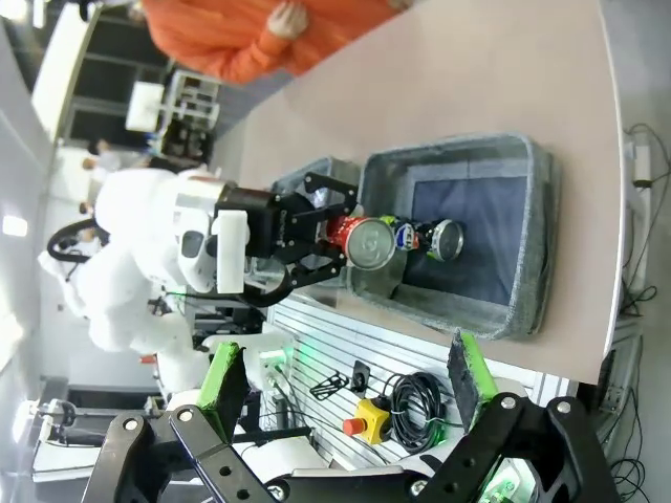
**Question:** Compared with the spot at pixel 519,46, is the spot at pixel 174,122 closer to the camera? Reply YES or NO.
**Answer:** NO

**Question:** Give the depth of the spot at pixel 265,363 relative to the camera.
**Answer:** about 44.9 inches

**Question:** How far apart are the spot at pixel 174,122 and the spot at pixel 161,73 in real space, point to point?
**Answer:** about 50.7 inches

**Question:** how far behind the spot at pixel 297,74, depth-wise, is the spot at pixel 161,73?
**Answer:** about 149.3 inches

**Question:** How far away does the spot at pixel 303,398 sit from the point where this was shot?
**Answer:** about 42.7 inches

